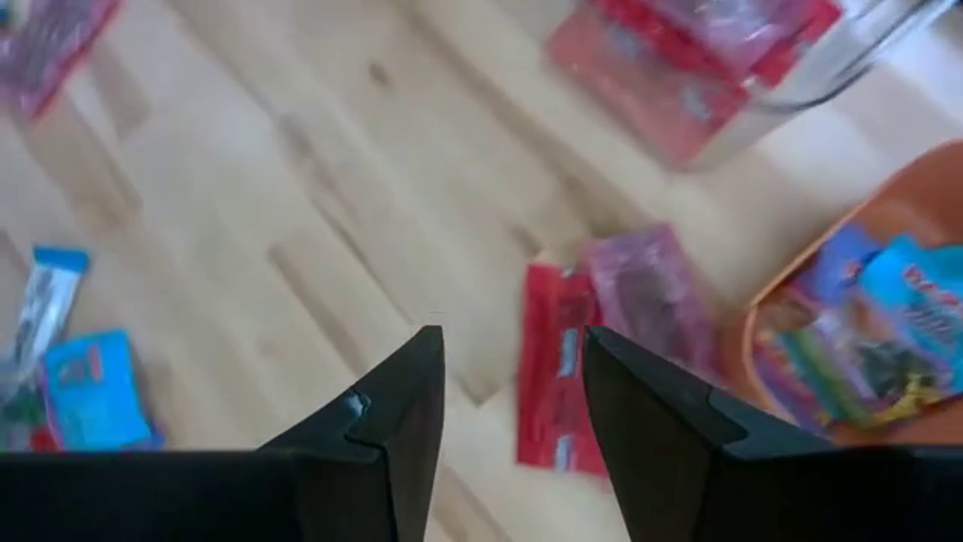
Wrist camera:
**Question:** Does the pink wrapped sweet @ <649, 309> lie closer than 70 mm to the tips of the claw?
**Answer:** No

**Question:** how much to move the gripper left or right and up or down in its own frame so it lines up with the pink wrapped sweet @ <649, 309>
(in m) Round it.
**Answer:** 0.08 to the right, then 0.06 down

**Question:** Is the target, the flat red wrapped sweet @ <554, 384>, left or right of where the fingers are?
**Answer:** right

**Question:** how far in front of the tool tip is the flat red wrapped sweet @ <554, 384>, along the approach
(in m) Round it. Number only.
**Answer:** 0.13

